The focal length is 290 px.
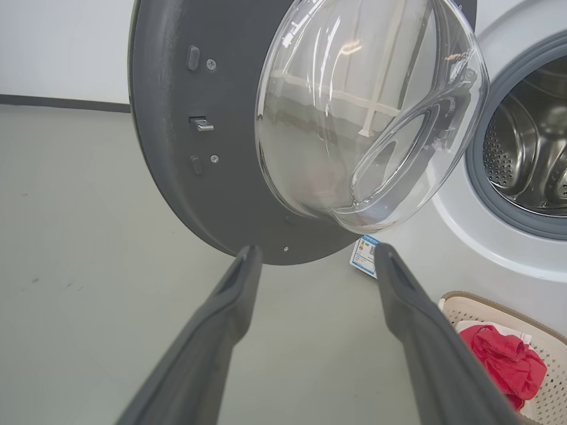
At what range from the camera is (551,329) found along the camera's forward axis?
47.4 centimetres

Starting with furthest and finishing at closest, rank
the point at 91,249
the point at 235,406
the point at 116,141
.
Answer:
the point at 116,141, the point at 91,249, the point at 235,406

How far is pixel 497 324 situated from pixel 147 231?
2.621 feet

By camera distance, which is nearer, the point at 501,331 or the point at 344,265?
the point at 501,331

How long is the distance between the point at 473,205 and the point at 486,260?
0.395ft

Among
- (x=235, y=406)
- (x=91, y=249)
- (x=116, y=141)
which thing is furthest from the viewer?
(x=116, y=141)

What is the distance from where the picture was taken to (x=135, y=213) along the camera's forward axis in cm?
76.2

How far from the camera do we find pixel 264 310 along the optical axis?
0.59m

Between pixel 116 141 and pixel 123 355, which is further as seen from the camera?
pixel 116 141

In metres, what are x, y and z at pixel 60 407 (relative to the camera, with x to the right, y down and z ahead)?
(-0.320, 0.280, 0.416)

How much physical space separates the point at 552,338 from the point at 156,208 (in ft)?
3.07

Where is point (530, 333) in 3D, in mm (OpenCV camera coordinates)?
(482, 237, 487)

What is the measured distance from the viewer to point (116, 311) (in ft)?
1.80

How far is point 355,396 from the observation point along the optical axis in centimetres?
47.7

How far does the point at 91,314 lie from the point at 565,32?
0.90m

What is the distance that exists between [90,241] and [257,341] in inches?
17.32

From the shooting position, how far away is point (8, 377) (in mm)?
437

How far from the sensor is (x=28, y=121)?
1.06 metres

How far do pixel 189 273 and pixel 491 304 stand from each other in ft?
2.08

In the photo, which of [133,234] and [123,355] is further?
[133,234]

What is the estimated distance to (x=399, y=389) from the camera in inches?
19.47

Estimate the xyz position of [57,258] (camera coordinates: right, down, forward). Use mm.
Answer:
(-461, 94, 622)

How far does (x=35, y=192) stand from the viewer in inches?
30.43
